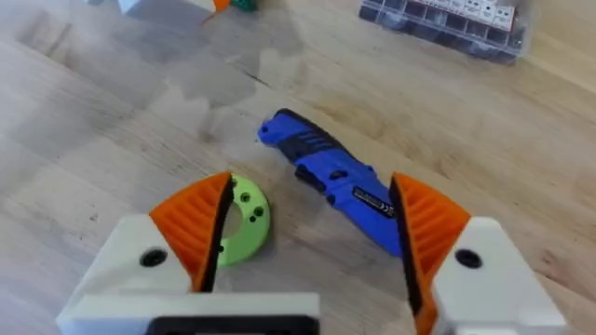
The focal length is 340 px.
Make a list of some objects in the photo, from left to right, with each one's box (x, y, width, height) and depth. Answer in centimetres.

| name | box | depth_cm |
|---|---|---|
| green plastic ring | [218, 174, 52, 93] | 32.8 |
| blue cordless screwdriver | [258, 109, 143, 148] | 31.8 |
| clear plastic organizer box | [359, 0, 176, 64] | 39.7 |

